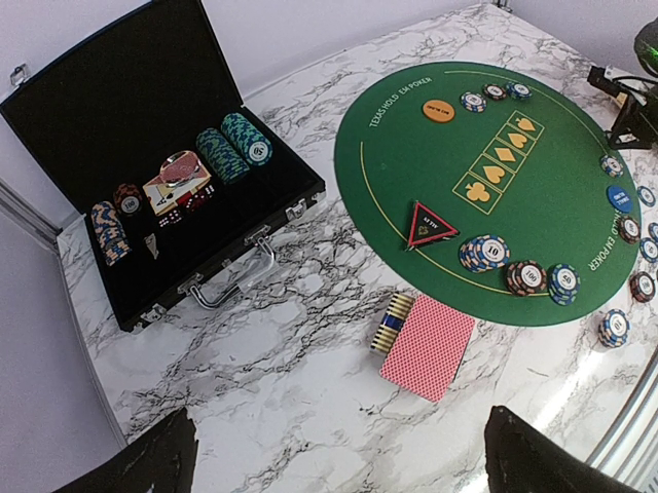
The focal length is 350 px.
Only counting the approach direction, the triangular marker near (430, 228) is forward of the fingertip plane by 30.3 centimetres.
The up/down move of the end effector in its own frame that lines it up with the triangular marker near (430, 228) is 4.9 centimetres down.
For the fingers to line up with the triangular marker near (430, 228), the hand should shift 10.7 centimetres to the right.
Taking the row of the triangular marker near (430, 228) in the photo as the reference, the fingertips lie below it.
